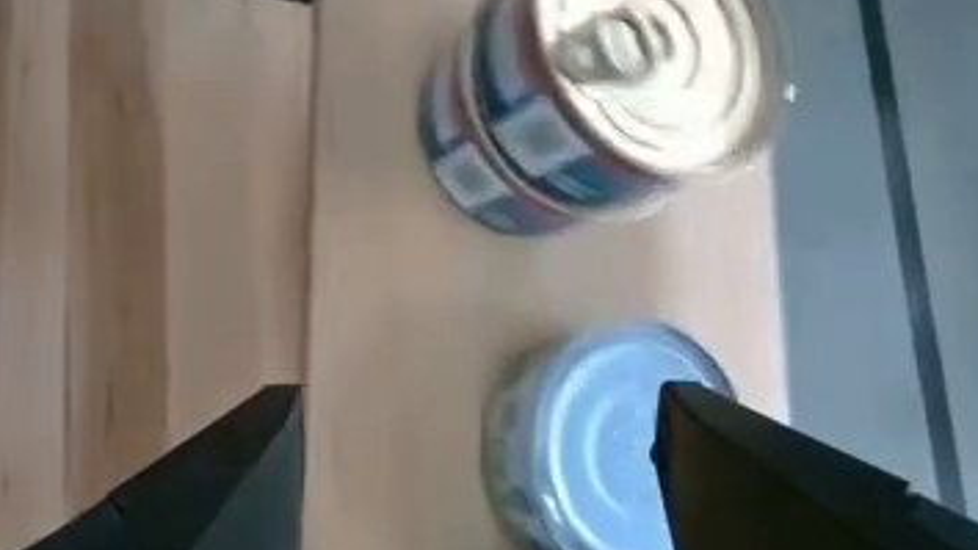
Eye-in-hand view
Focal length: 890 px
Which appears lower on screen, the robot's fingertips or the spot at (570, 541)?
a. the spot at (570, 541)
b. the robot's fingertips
a. the spot at (570, 541)
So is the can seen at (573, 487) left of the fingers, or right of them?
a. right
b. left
a. right
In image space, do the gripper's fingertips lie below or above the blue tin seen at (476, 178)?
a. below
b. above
a. below
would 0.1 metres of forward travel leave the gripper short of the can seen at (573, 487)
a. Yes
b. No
a. Yes
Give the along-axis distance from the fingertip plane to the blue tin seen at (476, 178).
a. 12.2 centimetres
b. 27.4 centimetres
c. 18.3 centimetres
c. 18.3 centimetres
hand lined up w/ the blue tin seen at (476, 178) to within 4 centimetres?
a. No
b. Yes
b. Yes
